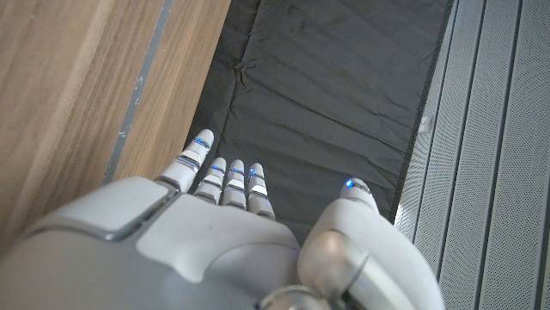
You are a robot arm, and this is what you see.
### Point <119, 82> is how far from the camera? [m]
0.195 meters

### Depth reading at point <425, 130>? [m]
1.539 meters

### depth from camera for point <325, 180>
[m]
0.712 meters

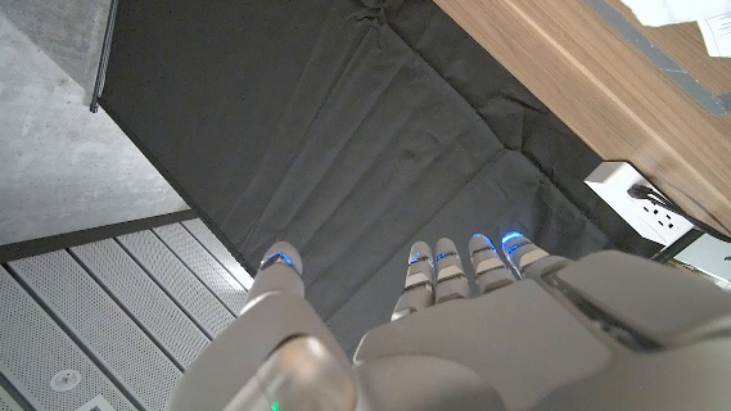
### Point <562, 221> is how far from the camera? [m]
0.606 meters

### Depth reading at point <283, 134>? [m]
0.818 meters

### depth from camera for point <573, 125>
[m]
0.490 meters

